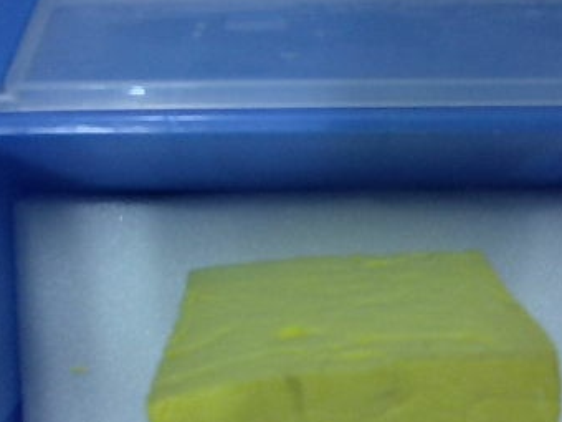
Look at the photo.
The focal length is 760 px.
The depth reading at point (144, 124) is 16.5 cm.
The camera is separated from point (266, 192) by 20.6 cm.
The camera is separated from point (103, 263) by 20.6 cm.
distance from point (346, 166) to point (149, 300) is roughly 6.5 cm
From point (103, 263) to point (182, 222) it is 2.4 cm.
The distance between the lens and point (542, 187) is 20.8 cm.
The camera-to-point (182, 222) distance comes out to 20.5 cm.
